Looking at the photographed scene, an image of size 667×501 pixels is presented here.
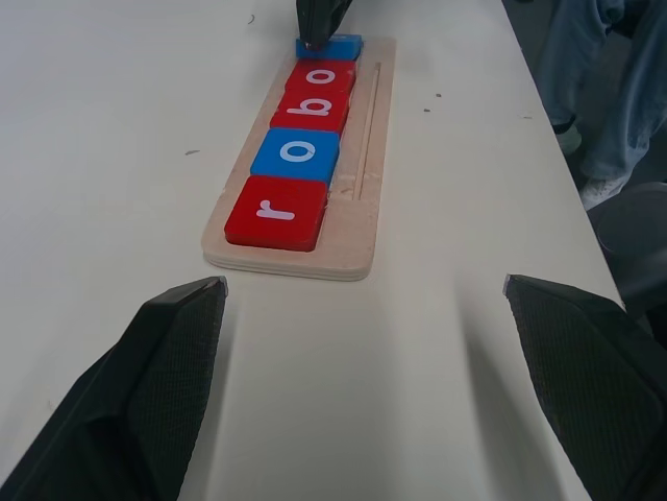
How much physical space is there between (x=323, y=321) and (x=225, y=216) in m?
0.06

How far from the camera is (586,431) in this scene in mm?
73

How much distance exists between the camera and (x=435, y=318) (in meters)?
0.13

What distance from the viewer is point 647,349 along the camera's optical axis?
0.07 metres

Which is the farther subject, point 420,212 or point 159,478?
point 420,212

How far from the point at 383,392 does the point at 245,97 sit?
17.1 centimetres

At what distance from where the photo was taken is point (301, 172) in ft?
0.53

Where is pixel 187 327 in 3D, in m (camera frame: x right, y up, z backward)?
(-0.029, -0.015, -0.081)

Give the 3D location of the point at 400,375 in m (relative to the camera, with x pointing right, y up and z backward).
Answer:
(0.019, -0.036, -0.119)

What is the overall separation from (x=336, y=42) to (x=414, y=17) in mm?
88

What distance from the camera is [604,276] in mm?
140

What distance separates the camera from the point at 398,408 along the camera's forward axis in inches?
4.47

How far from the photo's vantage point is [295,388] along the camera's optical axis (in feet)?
0.39

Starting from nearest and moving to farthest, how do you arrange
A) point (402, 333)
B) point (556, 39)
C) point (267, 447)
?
point (267, 447) < point (402, 333) < point (556, 39)

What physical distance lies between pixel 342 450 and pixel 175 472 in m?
0.05

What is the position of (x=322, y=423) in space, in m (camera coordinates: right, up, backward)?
(-0.003, -0.047, -0.111)

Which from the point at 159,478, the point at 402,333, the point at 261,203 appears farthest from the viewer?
the point at 261,203

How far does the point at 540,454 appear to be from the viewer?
104 millimetres

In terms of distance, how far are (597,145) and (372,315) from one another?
1.12m

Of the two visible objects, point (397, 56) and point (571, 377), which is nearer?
point (571, 377)

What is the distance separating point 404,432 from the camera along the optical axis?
110 millimetres

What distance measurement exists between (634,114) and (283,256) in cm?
108.8

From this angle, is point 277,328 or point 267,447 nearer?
point 267,447
